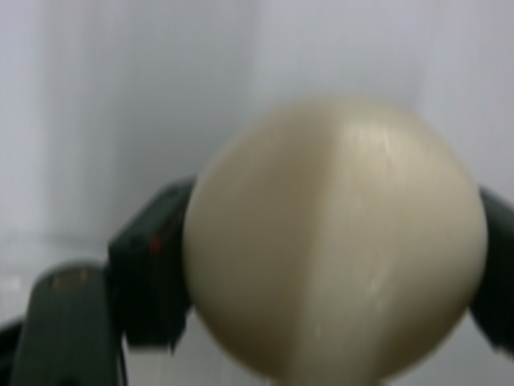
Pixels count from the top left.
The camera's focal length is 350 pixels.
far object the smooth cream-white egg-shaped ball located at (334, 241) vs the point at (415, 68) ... the point at (415, 68)
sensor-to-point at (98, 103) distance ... 14.1 centimetres
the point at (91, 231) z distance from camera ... 15.7 centimetres
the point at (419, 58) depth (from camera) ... 12.0 centimetres
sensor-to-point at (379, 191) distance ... 6.7 centimetres
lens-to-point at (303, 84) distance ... 12.8 centimetres
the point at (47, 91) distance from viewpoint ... 14.2 centimetres
